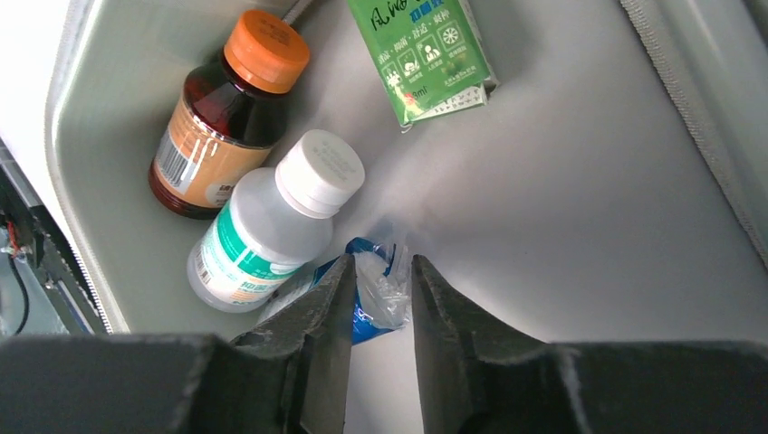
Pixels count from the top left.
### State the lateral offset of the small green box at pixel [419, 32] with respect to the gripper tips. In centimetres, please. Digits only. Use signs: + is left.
-1.2

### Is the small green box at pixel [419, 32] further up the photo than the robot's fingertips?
yes

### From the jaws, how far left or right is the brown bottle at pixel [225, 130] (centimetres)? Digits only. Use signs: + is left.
6.3

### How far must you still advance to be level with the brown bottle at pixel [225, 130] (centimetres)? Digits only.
4.4

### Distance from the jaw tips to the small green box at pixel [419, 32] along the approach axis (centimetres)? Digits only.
3.4

